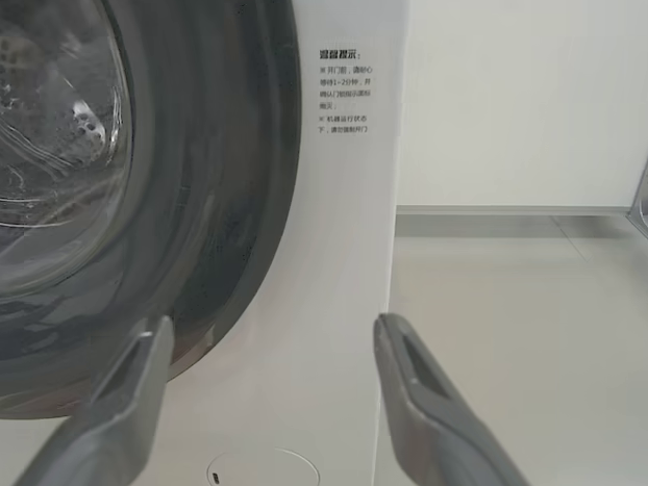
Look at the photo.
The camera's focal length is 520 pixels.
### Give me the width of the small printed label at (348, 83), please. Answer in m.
roughly 0.036 m

